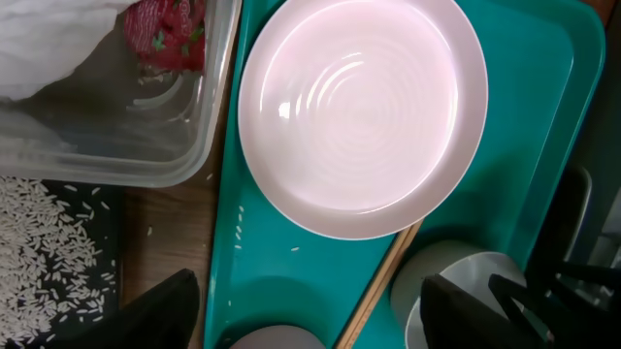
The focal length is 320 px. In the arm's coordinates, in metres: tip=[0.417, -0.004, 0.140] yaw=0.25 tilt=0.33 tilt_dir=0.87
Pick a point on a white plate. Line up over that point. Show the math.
White plate: at (363, 91)
Going straight down, the gripper lands at: (260, 177)
Error right in the picture ≈ 0.076 m
Error up in the picture ≈ 0.056 m
Picture right, in the arm's axes = (cos(yaw), sin(yaw)) = (cos(0.25), sin(0.25)) = (0.969, 0.247)
Picture up, in the arm's axes = (-sin(yaw), cos(yaw)) = (-0.247, 0.969)
Move = error right × picture right + error up × picture up = 0.076 × (0.969, 0.247) + 0.056 × (-0.247, 0.969) = (0.060, 0.073) m
Goal = tip + move = (0.417, -0.004) + (0.060, 0.073) = (0.477, 0.069) m
Length of the move = √(0.060² + 0.073²) = 0.094 m
Already lined up (within 0.02 m)? 0.094 ≥ 0.02, so no
